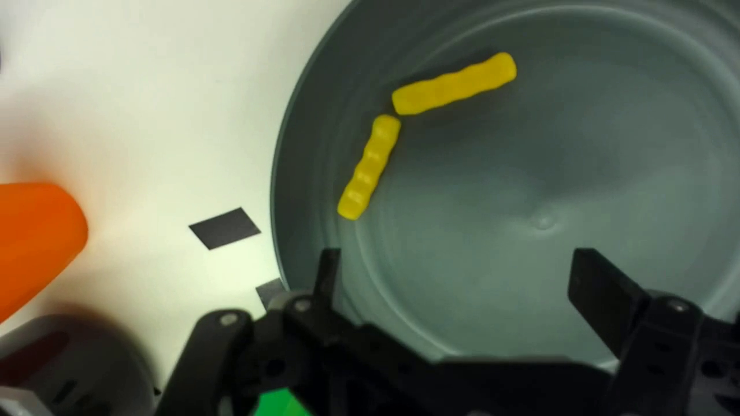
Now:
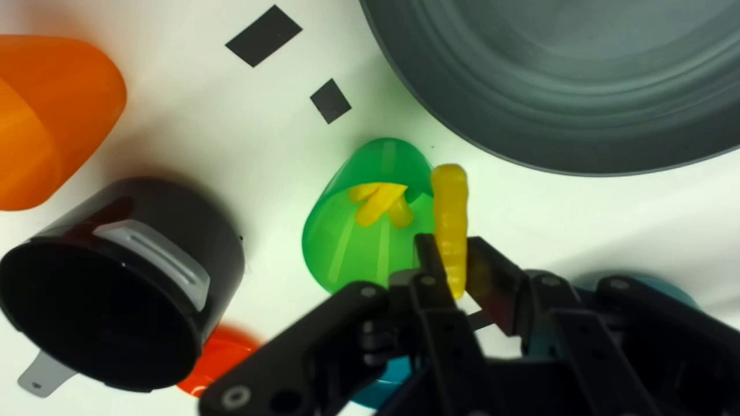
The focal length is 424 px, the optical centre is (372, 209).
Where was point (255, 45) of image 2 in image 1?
[215, 233]
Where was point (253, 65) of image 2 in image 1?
[210, 248]
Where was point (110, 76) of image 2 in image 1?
[73, 228]
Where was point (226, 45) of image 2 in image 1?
[190, 226]
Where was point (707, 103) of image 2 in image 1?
hidden
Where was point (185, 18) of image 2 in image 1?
[158, 196]
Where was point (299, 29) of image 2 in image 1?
[258, 231]
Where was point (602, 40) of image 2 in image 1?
[528, 315]
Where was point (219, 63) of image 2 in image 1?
[179, 239]
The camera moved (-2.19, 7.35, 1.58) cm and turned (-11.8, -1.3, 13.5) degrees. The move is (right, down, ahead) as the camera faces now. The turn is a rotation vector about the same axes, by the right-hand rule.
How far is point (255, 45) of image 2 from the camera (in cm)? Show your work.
Match in image 1: (215, 233)
Lens distortion: small
Corrected for the turn = (215, 233) rotated by (11.8, 1.3, -13.5) degrees = (225, 181)
Shift in y = 181 - 45 = 136 px
Pixels from centre = 181 - 209 = -28 px
Depth = (focal length * move down - pixels from centre * move ahead) / shift = (424 * 7.35 - (-28) * 1.58) / 136 = (3116.4 - (-44.24)) / 136 = 3160.64 / 136 = 23.2 cm
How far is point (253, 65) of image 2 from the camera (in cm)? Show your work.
Match in image 1: (210, 248)
Lens distortion: small
Corrected for the turn = (210, 248) rotated by (11.8, 1.3, -13.5) degrees = (225, 196)
Shift in y = 196 - 65 = 131 px
Pixels from centre = 196 - 209 = -13 px
Depth = (focal length * move down - pixels from centre * move ahead) / shift = (424 * 7.35 - (-13) * 1.58) / 131 = (3116.4 - (-20.54)) / 131 = 3136.94 / 131 = 23.9 cm
